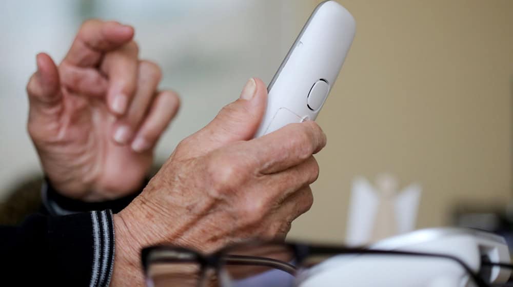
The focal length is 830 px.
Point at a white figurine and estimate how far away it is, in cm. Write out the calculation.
Location: (380, 209)
Edges: (347, 230), (420, 187)
Apparent size = sqrt((420 - 347)^2 + (230 - 187)^2) = 85 px
True size: about 9.0 cm
Depth = focal length * true size / apparent size = 830 * 9.0 / 85 = 87.9 cm
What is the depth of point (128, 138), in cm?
69.6
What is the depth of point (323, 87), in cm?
50.1
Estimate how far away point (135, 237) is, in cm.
47.7
